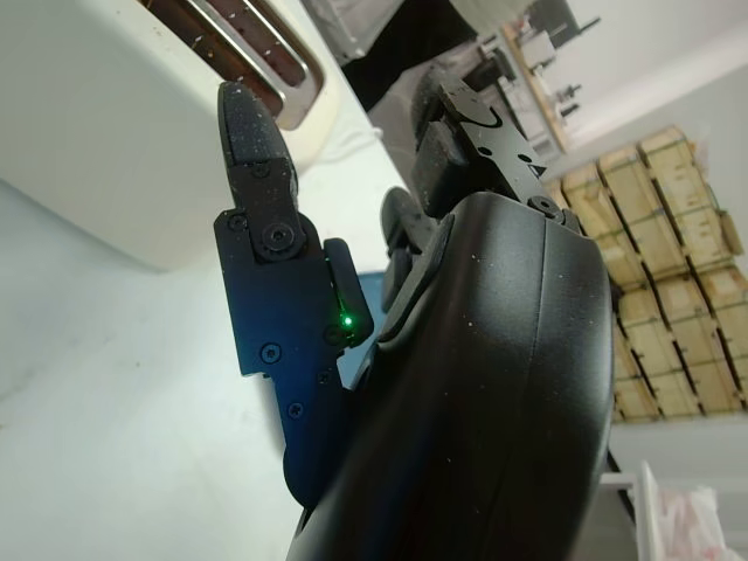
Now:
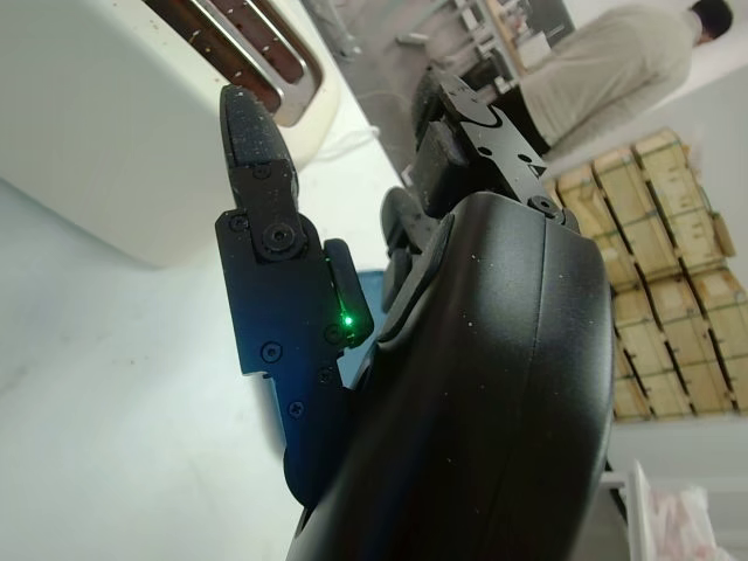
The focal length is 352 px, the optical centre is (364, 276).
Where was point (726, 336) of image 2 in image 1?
[734, 334]
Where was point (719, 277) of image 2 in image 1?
[727, 275]
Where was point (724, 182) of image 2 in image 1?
[730, 180]
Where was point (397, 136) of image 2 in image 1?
[400, 137]
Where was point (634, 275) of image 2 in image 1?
[641, 274]
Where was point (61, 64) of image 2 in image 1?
[65, 71]
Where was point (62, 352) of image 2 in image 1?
[68, 354]
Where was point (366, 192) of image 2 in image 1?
[368, 193]
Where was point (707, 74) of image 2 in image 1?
[712, 71]
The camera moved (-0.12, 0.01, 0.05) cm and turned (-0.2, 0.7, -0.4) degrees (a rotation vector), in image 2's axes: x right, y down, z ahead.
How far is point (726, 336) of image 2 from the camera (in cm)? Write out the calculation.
In image 1: (734, 334)
Lens distortion: too large to triangulate
Depth by eye ≈ 245.4 cm
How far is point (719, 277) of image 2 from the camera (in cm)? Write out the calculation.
In image 1: (727, 275)
Lens distortion: too large to triangulate
Depth by eye ≈ 250.1 cm
